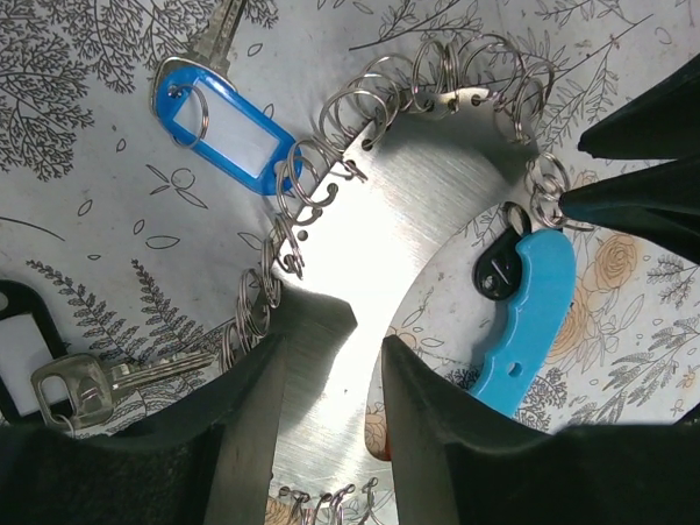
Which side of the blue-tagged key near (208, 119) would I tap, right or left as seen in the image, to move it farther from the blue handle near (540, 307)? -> Right
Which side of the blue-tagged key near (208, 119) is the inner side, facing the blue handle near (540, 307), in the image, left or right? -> Right
